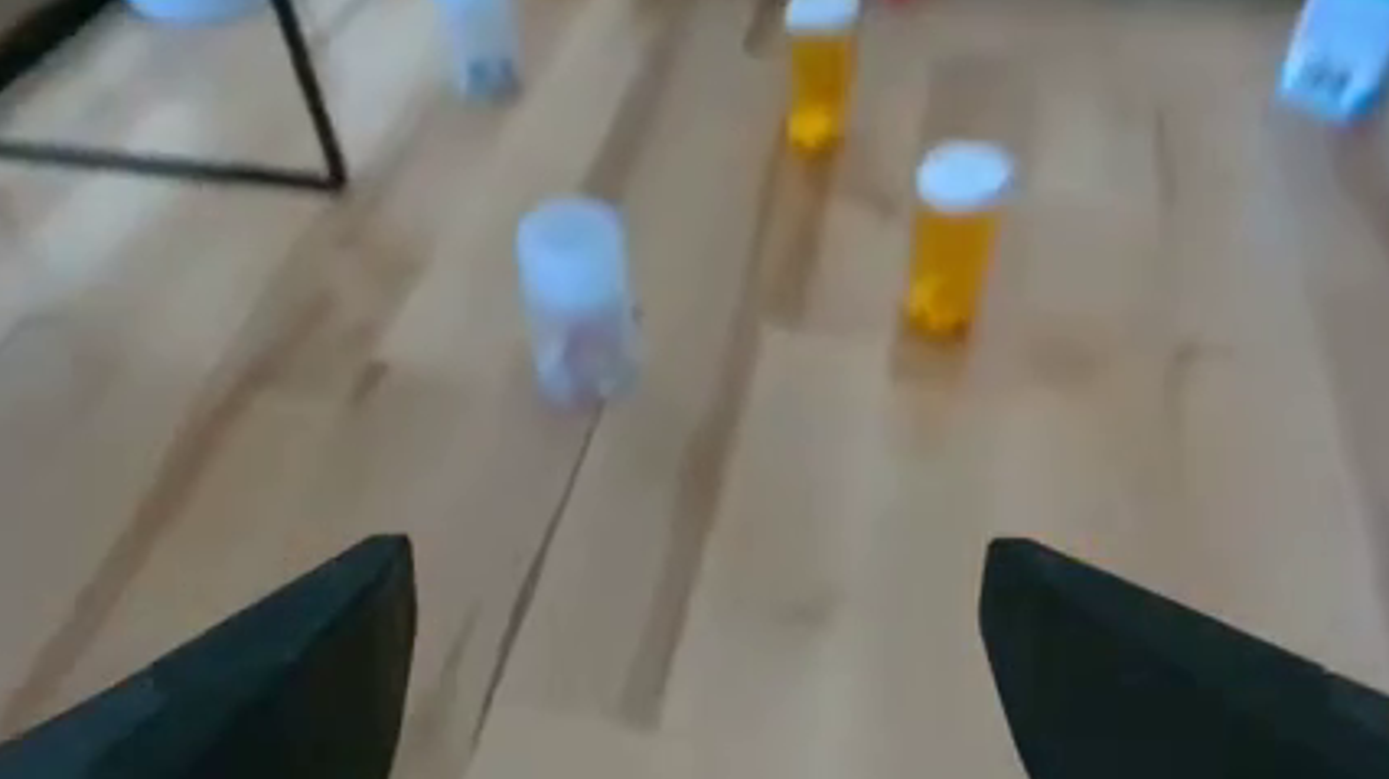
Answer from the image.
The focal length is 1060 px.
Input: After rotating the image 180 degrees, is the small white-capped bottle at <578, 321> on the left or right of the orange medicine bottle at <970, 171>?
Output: right
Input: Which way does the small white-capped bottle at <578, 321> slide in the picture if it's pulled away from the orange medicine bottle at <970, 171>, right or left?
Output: left
